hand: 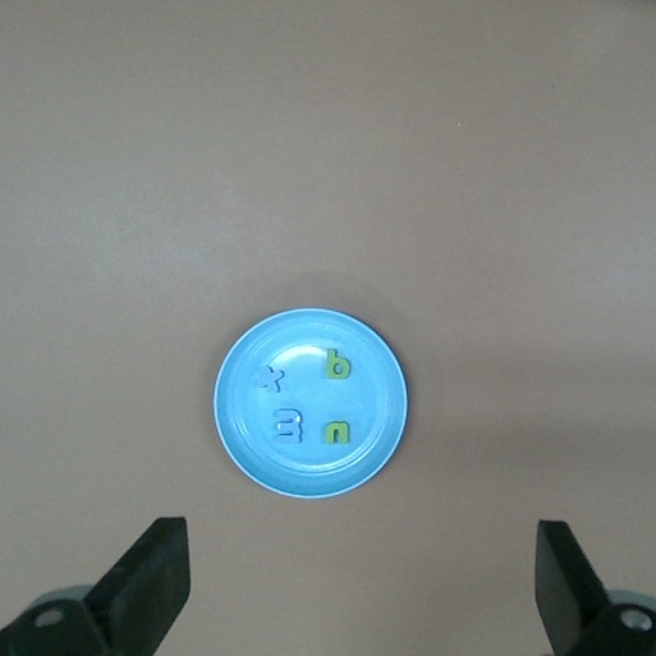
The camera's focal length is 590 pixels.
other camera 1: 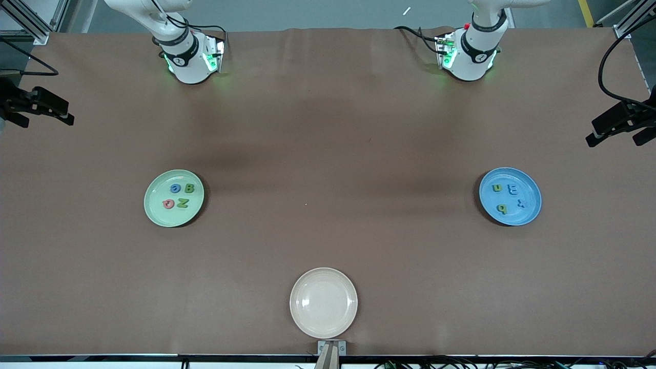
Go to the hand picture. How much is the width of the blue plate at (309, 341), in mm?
Best guess: 202 mm.
